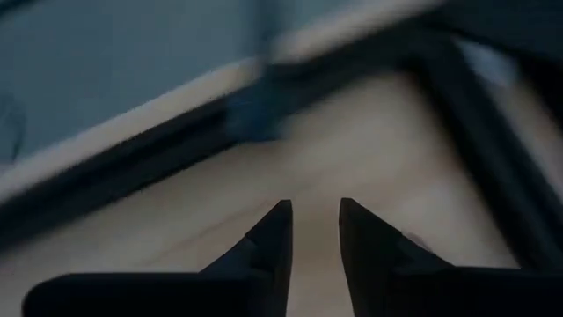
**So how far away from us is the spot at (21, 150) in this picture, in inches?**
6.1 in.

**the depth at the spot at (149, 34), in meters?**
It's about 0.165 m away.

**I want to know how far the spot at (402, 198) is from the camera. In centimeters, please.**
Close to 14.6 cm.

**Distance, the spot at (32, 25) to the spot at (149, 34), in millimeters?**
It comes to 74 mm.

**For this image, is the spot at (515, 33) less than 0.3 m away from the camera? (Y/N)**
Y.

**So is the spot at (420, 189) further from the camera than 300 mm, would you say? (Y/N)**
N.

